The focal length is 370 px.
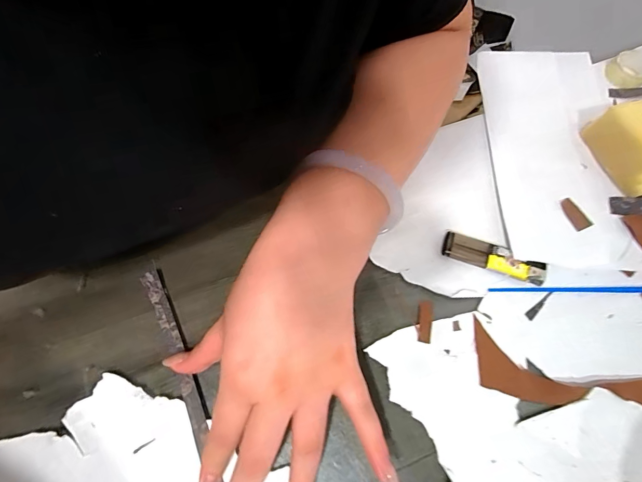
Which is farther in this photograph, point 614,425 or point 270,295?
point 614,425

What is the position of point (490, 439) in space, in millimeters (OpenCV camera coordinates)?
(115, 132, 259)

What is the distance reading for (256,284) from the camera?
0.229m

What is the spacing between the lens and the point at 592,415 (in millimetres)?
259

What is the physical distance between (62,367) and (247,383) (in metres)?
0.162

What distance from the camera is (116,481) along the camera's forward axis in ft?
0.858

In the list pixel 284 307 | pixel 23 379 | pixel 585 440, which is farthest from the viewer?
pixel 23 379

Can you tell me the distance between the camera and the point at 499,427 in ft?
0.858

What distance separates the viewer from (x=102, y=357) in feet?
0.967

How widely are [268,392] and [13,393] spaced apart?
196 millimetres

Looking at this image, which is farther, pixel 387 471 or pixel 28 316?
pixel 28 316

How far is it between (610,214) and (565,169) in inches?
2.12

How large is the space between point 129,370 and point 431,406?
0.218m

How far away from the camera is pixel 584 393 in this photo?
262 mm

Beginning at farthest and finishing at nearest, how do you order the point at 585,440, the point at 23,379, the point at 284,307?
the point at 23,379
the point at 585,440
the point at 284,307

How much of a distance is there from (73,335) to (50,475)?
89mm

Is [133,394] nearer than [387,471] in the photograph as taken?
No

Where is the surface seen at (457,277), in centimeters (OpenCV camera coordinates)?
(11.0, 2.8, 29.9)

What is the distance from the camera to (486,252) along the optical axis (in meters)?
0.303

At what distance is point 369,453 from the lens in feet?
0.771

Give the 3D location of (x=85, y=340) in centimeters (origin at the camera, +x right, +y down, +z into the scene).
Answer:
(-17.7, 7.3, 30.0)

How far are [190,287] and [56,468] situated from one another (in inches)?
5.34

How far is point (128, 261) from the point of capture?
1.049 feet
